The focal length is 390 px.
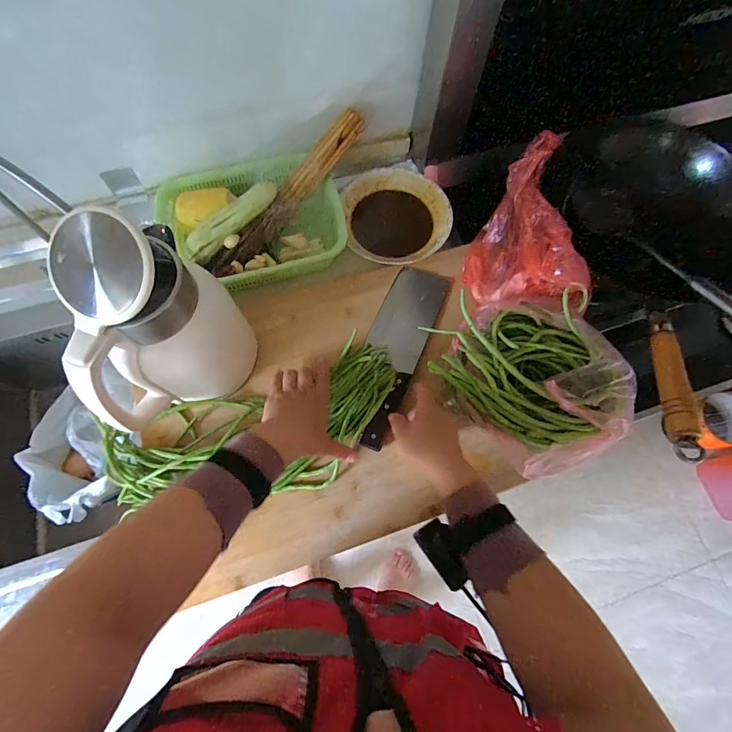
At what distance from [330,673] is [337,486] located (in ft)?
0.841

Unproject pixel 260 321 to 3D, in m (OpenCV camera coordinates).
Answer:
(-0.163, -0.069, 0.604)

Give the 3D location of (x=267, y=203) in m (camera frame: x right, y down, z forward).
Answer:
(-0.151, -0.251, 0.603)

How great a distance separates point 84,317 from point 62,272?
0.149 feet

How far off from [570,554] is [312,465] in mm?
1101

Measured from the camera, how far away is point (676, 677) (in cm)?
112.8

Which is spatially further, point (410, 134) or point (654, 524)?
point (654, 524)

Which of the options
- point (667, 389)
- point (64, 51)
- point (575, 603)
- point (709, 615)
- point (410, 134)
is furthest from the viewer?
point (709, 615)

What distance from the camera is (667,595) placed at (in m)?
1.195

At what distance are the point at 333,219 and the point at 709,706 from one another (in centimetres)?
163.5

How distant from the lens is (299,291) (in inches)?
24.85

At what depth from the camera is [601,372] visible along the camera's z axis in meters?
0.483

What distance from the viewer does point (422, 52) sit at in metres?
0.576

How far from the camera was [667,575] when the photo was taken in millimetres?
1207

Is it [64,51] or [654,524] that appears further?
[654,524]

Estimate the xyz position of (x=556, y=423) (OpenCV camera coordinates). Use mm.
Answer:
(234, 71, 480)

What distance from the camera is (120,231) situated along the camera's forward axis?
335 mm

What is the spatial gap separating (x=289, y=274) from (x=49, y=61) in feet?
1.274

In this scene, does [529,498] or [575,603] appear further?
[529,498]

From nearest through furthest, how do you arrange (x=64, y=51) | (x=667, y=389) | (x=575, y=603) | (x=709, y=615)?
(x=575, y=603) → (x=667, y=389) → (x=64, y=51) → (x=709, y=615)

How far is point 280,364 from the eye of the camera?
589 millimetres

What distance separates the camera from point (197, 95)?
1.813 ft

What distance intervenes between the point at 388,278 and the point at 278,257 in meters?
0.182
